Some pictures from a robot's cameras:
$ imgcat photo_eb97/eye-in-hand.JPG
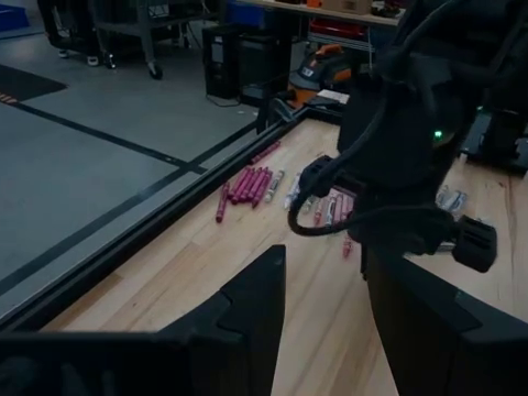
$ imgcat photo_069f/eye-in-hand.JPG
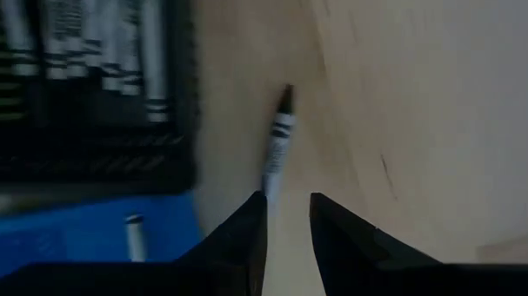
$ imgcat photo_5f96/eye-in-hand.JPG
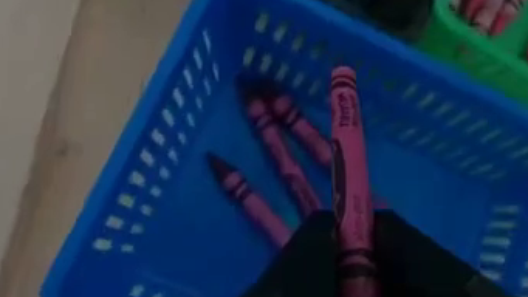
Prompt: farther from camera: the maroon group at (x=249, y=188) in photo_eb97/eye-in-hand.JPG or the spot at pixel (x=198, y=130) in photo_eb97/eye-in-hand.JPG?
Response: the spot at pixel (x=198, y=130) in photo_eb97/eye-in-hand.JPG

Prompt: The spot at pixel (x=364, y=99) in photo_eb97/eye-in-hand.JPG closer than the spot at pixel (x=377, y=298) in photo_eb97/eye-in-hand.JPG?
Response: no

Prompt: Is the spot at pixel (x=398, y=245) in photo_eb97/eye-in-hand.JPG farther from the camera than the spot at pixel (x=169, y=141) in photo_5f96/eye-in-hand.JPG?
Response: yes

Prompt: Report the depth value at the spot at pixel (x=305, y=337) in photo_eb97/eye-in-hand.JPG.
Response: approx. 13 in

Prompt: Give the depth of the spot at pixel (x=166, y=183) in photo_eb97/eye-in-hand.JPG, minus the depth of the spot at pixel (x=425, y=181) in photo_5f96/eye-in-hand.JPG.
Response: 71 in

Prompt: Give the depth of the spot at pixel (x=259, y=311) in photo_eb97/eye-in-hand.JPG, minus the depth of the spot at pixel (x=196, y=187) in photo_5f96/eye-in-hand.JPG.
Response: -5 in

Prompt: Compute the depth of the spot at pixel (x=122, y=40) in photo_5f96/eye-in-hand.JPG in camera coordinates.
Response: approx. 8 in

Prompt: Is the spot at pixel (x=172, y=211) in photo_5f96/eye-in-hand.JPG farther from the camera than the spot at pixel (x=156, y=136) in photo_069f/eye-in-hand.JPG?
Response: yes

